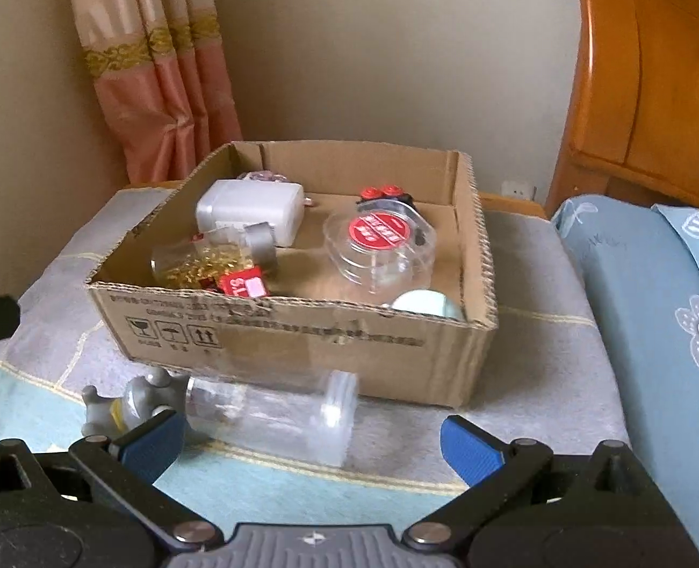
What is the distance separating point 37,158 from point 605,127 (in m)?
0.991

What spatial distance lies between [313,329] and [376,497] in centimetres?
10.1

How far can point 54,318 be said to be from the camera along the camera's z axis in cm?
29.7

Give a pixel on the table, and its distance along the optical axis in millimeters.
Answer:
(542, 288), 332 millimeters

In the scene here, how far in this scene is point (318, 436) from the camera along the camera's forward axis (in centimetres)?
19.0

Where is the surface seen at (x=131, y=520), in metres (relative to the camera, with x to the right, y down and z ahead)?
(-0.035, 0.038, 0.049)

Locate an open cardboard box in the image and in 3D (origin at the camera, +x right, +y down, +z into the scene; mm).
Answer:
(306, 336), at (-23, 28, 213)

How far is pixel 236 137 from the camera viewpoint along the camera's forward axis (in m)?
0.750

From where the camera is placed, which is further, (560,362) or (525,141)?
(525,141)

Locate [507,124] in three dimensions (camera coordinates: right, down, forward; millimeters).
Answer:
(369, -372, 823)

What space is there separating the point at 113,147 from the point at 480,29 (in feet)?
2.601

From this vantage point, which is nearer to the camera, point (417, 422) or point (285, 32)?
point (417, 422)

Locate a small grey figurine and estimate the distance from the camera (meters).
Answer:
(134, 401), 0.198 meters

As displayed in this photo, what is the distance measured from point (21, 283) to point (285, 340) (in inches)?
22.39

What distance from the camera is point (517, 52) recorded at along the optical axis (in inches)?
27.83

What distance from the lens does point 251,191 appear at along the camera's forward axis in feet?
1.123

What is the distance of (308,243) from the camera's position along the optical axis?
1.157ft

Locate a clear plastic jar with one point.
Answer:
[274, 417]

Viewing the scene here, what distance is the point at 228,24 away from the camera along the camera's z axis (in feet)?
2.490

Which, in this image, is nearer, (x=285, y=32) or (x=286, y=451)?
(x=286, y=451)

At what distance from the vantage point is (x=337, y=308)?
0.197m
